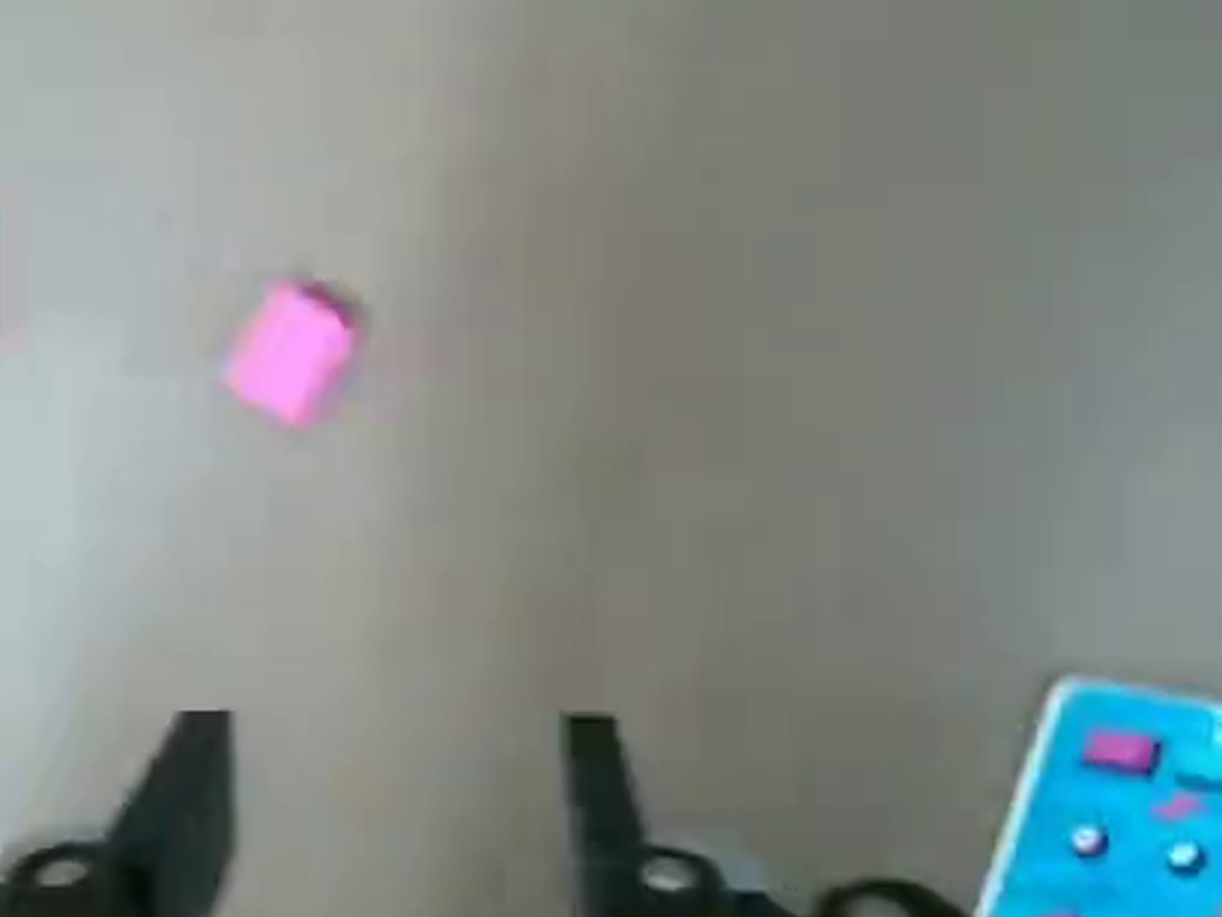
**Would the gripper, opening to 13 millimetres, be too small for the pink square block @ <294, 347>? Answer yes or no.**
Yes

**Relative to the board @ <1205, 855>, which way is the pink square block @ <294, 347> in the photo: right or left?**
left

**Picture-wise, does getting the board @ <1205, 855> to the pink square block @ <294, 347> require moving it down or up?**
up

